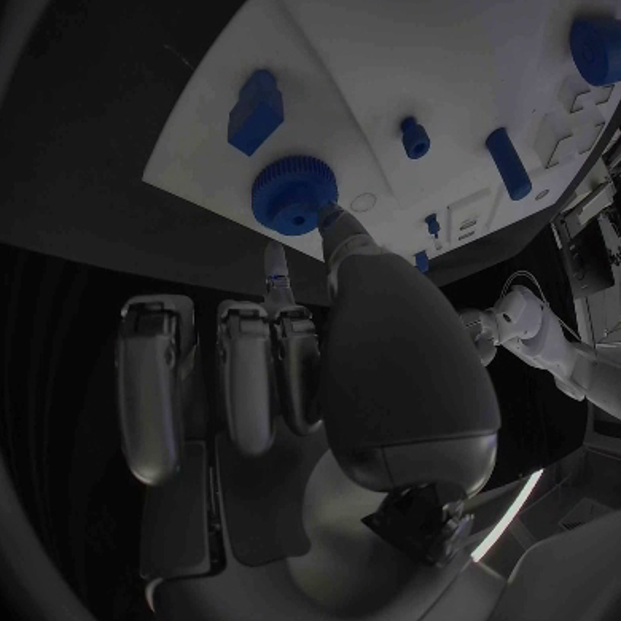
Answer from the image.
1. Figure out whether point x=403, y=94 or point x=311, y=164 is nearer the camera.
Point x=403, y=94
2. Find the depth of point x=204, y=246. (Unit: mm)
191 millimetres
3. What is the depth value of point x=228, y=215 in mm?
154 millimetres
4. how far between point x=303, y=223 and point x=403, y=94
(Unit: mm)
92 millimetres
